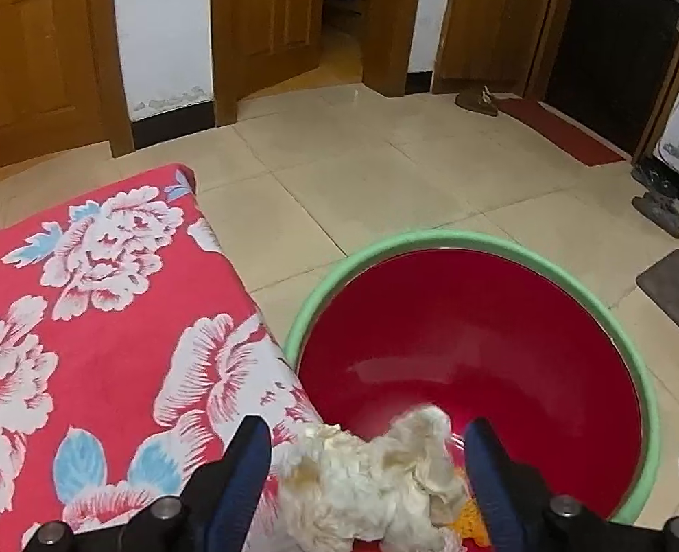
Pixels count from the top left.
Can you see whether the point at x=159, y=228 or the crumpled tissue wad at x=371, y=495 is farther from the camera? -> point at x=159, y=228
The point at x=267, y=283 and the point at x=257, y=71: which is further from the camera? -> point at x=257, y=71
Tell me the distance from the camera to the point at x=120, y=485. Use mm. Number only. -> 151
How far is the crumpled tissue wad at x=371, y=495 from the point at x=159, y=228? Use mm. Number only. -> 229
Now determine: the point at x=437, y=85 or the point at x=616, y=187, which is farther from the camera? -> point at x=437, y=85
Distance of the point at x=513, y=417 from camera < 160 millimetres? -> Nope.
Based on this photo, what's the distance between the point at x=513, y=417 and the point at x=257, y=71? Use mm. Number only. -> 2029
